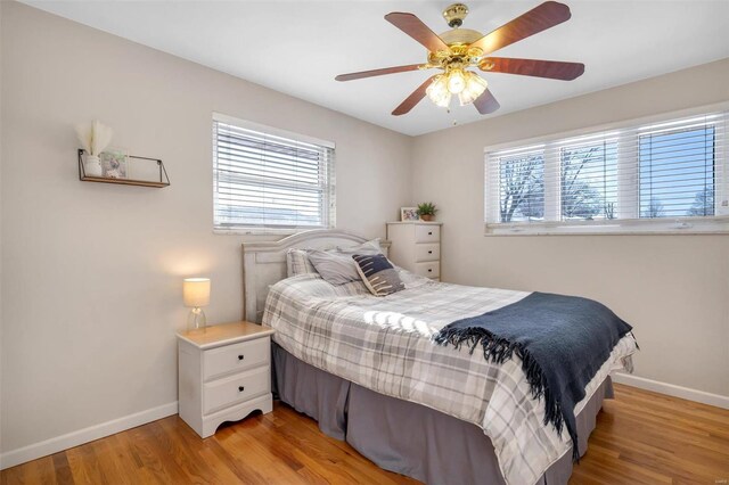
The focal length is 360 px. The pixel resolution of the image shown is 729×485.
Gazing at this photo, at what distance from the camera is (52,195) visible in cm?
211

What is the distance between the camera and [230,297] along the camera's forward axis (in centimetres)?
288

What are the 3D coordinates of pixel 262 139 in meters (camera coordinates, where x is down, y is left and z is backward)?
(-0.91, 0.90, -3.16)

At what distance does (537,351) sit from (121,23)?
2.94 m

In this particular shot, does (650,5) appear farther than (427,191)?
No

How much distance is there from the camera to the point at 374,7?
2.04m

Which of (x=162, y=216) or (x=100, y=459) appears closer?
(x=100, y=459)

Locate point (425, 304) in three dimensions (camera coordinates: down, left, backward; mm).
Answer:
(433, -425, -2512)

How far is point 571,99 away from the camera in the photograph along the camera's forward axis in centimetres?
337

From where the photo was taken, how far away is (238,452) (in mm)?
2090

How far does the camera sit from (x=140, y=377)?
7.97ft

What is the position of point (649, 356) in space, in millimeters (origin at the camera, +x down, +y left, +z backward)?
(951, -2369, -2992)

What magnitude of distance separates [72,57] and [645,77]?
4.15 m

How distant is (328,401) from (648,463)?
1842mm

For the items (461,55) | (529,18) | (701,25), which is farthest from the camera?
(701,25)

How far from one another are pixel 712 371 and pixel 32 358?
180 inches

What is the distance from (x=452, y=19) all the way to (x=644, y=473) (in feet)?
8.72

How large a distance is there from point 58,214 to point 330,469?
2139 mm

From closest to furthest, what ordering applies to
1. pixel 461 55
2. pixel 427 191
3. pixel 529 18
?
pixel 529 18
pixel 461 55
pixel 427 191

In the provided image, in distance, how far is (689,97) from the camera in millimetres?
2805

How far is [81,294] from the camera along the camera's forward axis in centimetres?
220

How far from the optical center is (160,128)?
99.3 inches
